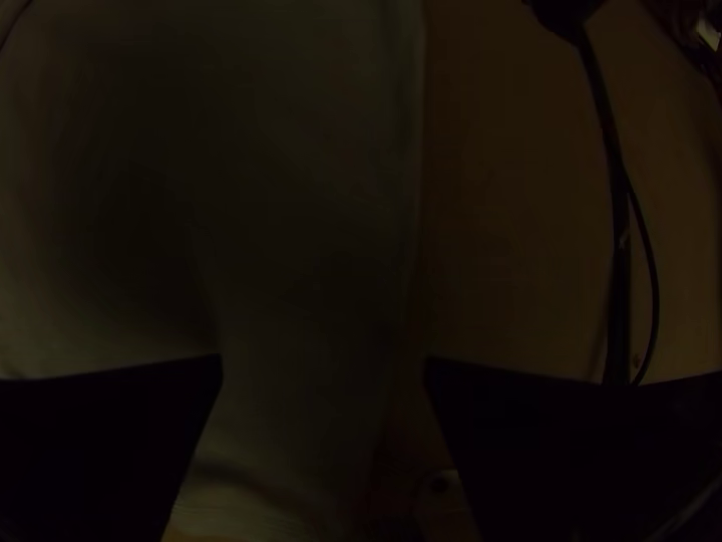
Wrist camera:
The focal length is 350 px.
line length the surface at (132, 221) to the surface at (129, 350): 0.05 m
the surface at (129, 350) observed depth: 0.11 m
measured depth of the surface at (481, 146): 0.15 m
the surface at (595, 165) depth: 0.16 m
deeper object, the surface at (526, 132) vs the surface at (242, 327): the surface at (526, 132)
